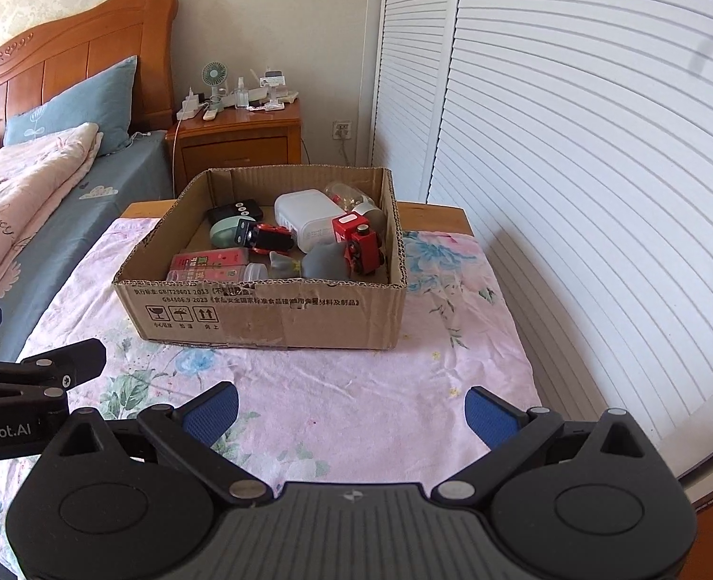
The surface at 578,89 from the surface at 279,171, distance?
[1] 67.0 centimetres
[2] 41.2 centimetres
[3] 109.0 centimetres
[2]
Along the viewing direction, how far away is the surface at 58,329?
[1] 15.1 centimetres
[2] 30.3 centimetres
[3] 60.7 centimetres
[2]
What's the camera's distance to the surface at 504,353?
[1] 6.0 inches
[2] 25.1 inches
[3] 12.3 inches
[3]
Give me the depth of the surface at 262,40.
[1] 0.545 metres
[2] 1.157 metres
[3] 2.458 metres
[2]
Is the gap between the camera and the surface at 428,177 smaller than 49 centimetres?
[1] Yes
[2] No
[2]
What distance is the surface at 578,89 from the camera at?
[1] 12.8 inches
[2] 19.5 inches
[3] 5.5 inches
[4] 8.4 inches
[1]
